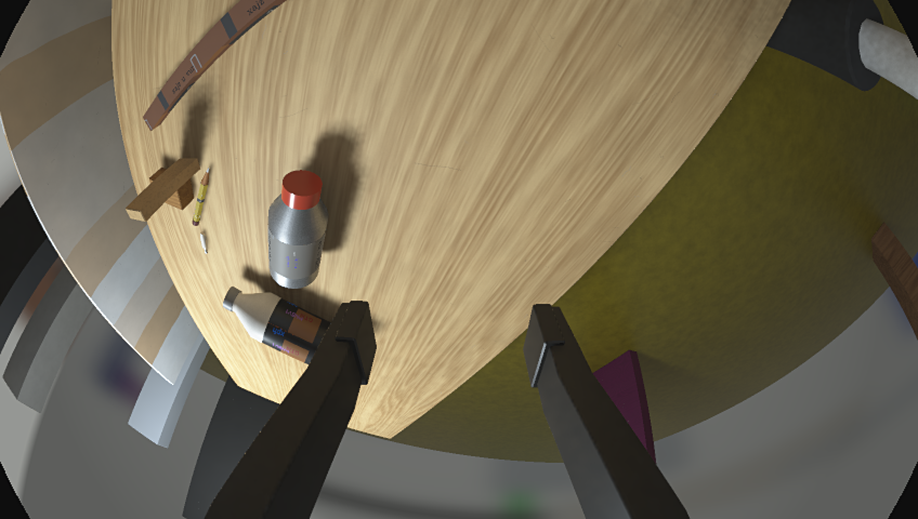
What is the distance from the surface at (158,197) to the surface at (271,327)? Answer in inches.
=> approximately 7.6 in
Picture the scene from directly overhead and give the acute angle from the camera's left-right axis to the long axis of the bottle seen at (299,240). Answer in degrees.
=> approximately 64°
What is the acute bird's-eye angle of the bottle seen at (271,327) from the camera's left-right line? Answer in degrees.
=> approximately 33°
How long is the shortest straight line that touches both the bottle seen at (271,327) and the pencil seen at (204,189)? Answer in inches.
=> approximately 3.4 in
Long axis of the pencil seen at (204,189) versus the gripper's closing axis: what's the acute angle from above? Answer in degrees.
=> approximately 45°
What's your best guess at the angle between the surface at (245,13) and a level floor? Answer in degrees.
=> approximately 0°
